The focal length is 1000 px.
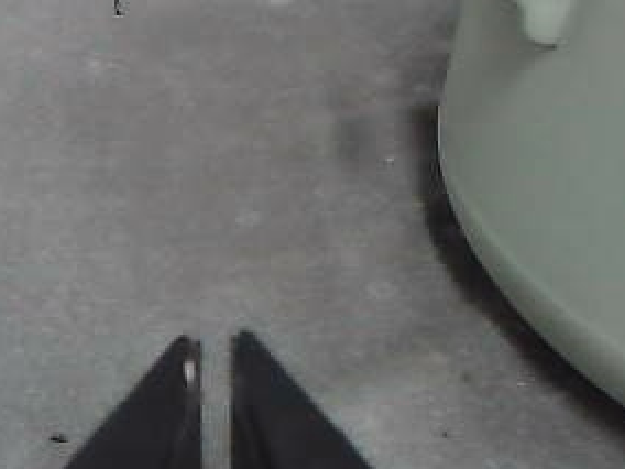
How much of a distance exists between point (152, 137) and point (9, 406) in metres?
0.14

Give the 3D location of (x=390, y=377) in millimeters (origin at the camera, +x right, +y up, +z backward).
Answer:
(22, -40, -290)

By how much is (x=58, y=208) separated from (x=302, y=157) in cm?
9.3

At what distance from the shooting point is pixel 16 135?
0.37 m

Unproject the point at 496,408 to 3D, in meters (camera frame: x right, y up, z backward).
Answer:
(0.050, -0.047, -0.286)

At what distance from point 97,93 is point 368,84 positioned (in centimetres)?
11.3

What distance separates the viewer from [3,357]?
0.921 ft

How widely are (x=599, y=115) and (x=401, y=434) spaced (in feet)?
0.33

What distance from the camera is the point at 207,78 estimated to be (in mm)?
412

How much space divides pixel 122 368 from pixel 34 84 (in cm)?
16.2

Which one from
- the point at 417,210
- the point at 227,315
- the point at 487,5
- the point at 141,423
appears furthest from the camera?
the point at 417,210

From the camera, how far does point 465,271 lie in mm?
330

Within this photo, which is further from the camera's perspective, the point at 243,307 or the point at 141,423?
the point at 243,307

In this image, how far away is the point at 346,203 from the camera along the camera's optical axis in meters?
0.35

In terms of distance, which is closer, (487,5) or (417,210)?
(487,5)

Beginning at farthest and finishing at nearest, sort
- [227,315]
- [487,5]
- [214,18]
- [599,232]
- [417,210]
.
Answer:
[214,18], [417,210], [227,315], [487,5], [599,232]

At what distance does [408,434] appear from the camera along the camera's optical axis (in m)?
0.28

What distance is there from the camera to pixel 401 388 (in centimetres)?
28.7

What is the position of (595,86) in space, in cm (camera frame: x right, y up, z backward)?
(6.5, 3.4, -23.3)

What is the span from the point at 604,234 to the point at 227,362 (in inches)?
5.86

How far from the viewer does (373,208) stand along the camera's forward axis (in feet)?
1.15

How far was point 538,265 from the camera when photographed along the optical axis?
0.880 ft
